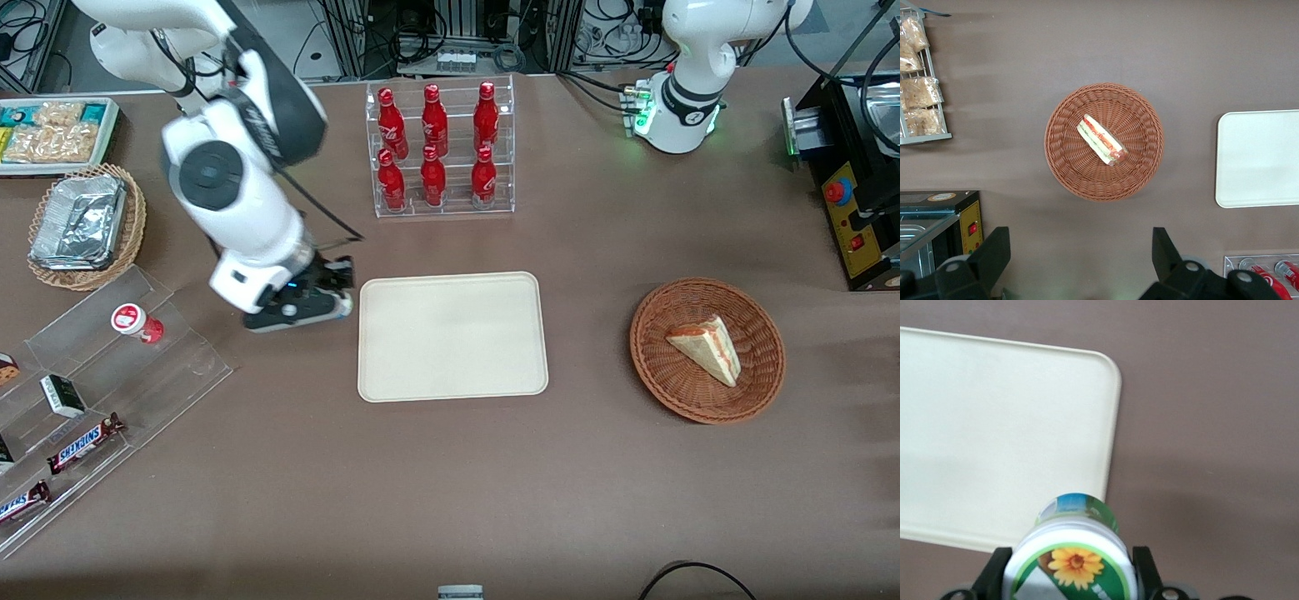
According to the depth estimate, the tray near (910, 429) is 43.6 cm from the camera.
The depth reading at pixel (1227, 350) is 40.1 cm.
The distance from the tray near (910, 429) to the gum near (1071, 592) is 38.8 cm.
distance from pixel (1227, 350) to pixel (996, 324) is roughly 27.3 cm
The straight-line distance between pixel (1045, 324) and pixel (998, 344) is 6.1 cm.
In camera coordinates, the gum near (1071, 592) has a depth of 13.3 cm.
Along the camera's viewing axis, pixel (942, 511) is 45.4 cm out.
